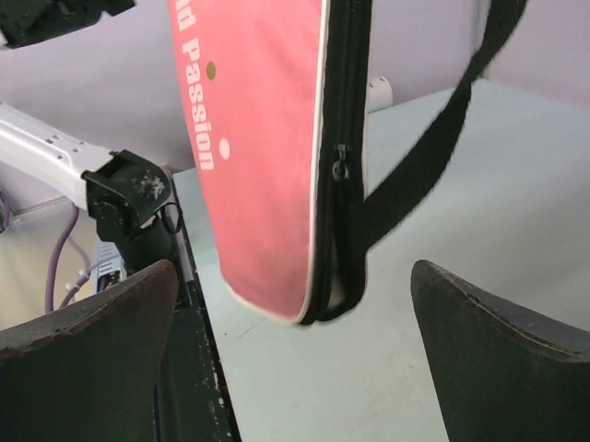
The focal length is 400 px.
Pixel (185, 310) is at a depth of 44.9 centimeters.
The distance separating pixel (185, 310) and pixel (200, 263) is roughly 8.0 centimeters.
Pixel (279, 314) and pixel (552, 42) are 80.7 centimeters apart.
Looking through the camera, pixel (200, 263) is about 51.4 centimeters away.
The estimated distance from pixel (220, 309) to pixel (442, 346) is 35.6 centimeters.
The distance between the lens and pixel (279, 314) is 19.8 centimeters.
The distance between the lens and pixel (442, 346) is 11.5 centimeters.
